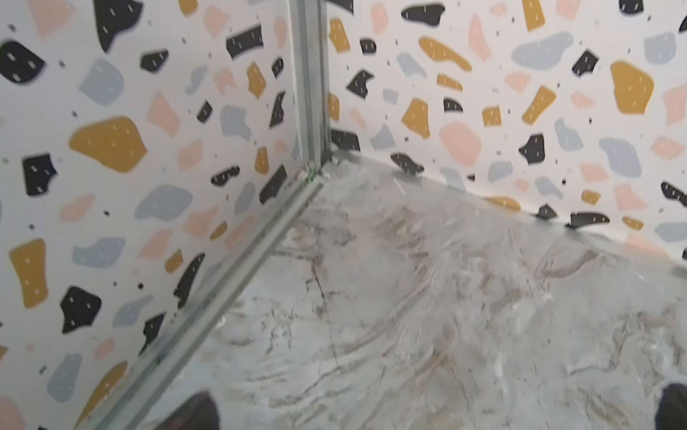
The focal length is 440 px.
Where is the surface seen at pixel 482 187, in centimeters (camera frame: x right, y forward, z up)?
(18.8, 57.0, 3.4)

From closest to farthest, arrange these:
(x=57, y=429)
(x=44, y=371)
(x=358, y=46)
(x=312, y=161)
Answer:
1. (x=44, y=371)
2. (x=57, y=429)
3. (x=358, y=46)
4. (x=312, y=161)

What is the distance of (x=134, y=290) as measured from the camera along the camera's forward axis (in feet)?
1.505

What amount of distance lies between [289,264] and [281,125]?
0.564 ft

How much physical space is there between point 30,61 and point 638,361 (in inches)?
21.13

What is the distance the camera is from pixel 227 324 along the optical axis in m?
0.457

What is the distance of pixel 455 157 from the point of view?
22.09 inches

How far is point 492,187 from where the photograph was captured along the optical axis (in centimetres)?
56.3

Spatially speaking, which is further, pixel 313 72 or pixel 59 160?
pixel 313 72

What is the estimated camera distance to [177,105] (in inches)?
16.66

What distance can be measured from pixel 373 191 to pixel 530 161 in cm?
20.0

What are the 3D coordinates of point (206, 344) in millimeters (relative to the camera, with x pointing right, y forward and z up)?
(-115, 447, -105)

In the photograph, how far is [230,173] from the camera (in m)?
0.521

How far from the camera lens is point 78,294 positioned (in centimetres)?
40.7

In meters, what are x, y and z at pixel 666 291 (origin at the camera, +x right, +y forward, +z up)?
(0.367, 0.452, -0.083)

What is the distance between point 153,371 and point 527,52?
464 mm

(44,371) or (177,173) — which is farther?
(177,173)

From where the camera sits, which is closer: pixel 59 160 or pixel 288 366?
pixel 59 160

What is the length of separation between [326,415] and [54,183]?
25.9 cm

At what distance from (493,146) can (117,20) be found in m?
0.391

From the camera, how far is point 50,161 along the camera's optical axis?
1.144 ft

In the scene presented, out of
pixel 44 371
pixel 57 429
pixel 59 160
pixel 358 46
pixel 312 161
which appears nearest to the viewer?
pixel 59 160

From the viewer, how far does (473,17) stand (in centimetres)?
43.6
